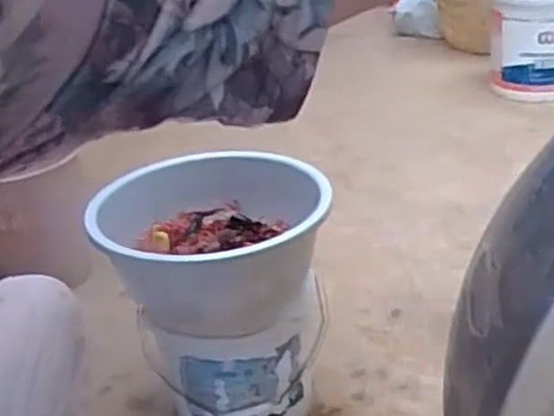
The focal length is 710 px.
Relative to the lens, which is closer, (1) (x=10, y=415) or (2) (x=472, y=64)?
(1) (x=10, y=415)

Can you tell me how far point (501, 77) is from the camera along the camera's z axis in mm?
2255

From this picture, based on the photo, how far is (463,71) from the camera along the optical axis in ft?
8.182

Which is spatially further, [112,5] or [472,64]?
[472,64]

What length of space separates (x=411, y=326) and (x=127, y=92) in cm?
111.3

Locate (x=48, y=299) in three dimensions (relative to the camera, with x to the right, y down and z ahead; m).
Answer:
(-0.222, 0.089, 0.689)

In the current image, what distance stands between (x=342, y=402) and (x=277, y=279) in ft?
1.067

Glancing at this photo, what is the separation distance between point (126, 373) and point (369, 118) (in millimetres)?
1226

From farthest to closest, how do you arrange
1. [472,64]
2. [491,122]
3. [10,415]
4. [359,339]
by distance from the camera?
[472,64], [491,122], [359,339], [10,415]

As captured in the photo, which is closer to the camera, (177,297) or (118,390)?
(177,297)

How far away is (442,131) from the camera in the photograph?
2.077 metres

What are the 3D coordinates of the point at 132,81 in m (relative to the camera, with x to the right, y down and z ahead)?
(-0.044, -0.038, 0.214)

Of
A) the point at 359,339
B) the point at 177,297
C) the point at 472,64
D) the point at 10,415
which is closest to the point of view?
the point at 10,415

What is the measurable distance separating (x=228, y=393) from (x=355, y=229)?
656 mm

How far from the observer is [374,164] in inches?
76.29

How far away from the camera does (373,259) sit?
147.8 centimetres

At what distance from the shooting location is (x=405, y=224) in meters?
1.593

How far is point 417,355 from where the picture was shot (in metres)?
1.190

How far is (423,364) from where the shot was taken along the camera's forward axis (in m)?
1.171

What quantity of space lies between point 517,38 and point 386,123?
464 millimetres

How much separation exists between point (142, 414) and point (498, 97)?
5.181 feet

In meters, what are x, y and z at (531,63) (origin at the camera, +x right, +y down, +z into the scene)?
(0.767, -0.435, 2.173)

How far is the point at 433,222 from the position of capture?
1591 millimetres
